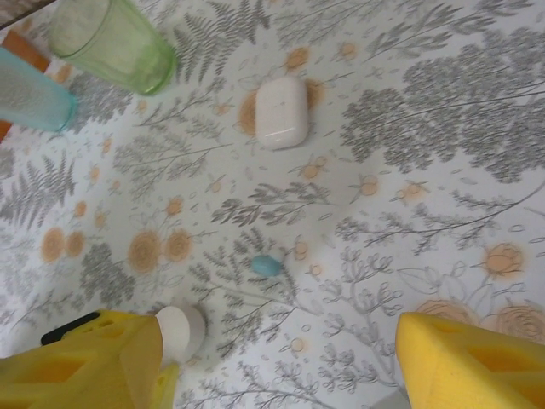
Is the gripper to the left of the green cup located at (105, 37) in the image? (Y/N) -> N
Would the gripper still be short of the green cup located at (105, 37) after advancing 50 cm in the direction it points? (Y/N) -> N
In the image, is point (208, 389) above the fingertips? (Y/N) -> N
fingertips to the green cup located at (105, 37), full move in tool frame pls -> 14.3 cm to the left, then 8.1 cm up, then 24.4 cm forward
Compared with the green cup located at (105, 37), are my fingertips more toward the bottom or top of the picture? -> bottom
